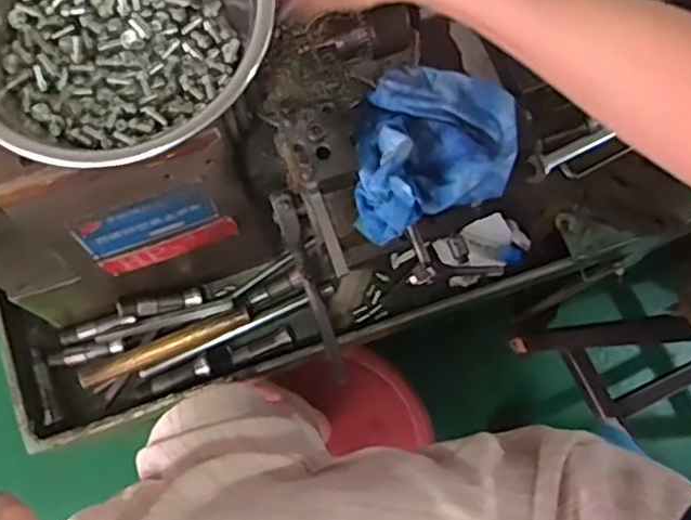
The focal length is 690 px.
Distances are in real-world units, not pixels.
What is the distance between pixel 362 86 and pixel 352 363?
0.517 metres

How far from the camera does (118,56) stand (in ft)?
1.281

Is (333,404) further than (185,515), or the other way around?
(333,404)

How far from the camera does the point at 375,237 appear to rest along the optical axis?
45.0 cm

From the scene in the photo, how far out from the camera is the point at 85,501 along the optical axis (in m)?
1.377

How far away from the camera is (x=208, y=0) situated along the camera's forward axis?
0.407m

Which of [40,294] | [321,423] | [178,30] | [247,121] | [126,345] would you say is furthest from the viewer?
[321,423]

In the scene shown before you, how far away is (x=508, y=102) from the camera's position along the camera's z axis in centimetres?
45.9

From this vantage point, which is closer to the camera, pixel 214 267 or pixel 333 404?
pixel 214 267

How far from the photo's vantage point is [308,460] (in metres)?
0.509

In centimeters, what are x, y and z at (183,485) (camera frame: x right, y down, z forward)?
(-10.6, 14.8, 44.8)

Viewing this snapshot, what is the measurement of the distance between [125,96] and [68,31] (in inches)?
2.03

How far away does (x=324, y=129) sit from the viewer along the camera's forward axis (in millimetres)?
438

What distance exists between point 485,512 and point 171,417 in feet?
0.784

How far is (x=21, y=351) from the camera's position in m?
0.638

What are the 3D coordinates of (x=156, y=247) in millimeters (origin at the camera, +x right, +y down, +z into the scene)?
(-151, -10, 545)

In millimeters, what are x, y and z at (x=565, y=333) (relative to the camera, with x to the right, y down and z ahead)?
(406, 135, 1273)

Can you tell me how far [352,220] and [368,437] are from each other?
0.527 metres

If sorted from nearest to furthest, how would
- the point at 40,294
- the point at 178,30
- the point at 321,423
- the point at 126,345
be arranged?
the point at 178,30 < the point at 40,294 < the point at 126,345 < the point at 321,423

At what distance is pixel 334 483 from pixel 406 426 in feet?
1.591

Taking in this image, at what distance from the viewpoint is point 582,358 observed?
3.647ft

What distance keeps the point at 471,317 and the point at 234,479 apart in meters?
0.840

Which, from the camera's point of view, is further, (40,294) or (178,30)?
(40,294)
